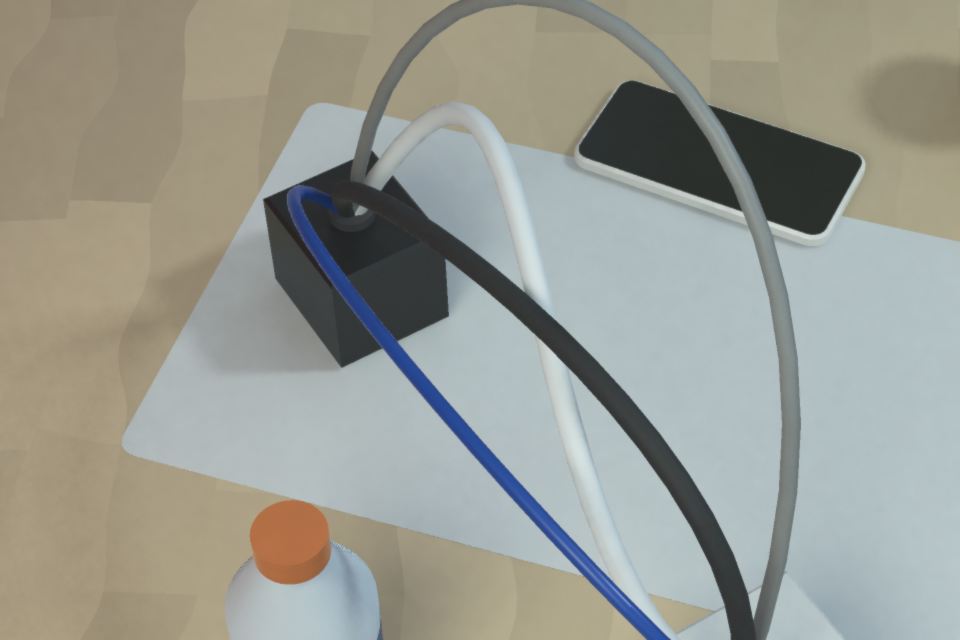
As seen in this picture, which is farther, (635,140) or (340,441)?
(635,140)

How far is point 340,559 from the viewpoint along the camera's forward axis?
799mm

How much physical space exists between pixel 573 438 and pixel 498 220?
32.0cm

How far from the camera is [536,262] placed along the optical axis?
2.684 ft

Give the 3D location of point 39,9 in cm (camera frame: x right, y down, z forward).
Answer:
(-26.2, -18.5, 121.8)

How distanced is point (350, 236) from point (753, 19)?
12.69 inches

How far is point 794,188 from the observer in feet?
3.588

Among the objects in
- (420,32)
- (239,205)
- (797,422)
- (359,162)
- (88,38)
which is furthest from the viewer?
(88,38)

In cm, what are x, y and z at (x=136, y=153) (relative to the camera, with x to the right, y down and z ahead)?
(-19.1, -9.2, 113.7)

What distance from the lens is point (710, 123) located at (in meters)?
0.742

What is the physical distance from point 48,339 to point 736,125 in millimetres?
388

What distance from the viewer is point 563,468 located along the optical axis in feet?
3.243

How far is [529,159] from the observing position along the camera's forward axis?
44.28 inches

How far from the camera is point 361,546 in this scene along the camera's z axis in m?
0.963

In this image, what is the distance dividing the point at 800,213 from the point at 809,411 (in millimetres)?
126

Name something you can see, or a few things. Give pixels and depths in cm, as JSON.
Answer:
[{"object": "phone", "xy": [691, 174], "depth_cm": 110.2}]

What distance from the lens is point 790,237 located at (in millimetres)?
1077

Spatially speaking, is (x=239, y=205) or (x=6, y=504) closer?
(x=6, y=504)
